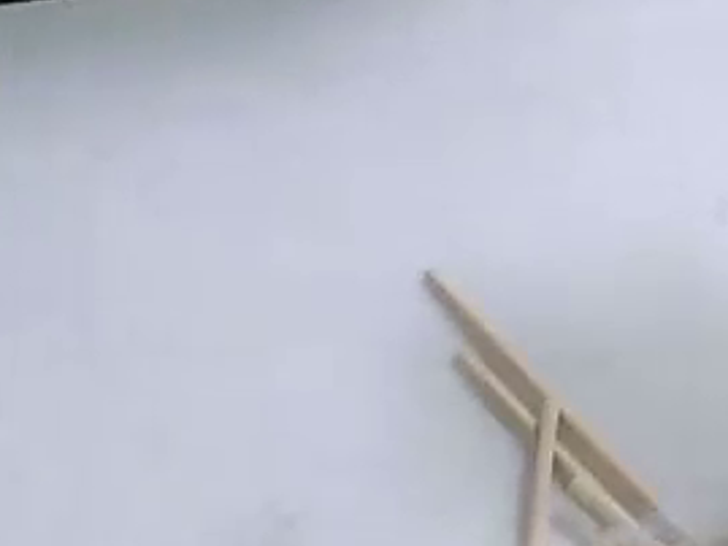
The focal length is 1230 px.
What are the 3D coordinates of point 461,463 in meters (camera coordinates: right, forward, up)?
(0.029, 0.364, -0.057)

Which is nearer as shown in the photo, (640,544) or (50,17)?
(640,544)

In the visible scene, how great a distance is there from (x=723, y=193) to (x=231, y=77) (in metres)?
0.170

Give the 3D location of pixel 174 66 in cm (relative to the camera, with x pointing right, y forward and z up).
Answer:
(-6.6, 43.6, 7.2)

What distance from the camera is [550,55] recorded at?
43.3cm

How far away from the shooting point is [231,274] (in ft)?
1.300

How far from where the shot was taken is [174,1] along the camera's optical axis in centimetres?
45.0

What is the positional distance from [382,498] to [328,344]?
2.10 inches

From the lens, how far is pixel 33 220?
1.340 feet

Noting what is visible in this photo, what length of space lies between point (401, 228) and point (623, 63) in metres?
0.098

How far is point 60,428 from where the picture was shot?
1.223ft

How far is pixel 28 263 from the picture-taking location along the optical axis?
1.314 ft

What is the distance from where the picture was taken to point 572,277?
0.393 meters

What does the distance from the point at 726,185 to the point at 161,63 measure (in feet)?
0.643

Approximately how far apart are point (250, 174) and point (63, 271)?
70 millimetres

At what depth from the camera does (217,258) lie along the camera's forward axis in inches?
15.72

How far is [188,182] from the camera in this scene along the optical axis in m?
0.414

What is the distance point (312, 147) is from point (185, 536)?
0.140 metres

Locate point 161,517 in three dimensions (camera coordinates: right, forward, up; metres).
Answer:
(-0.060, 0.358, -0.072)
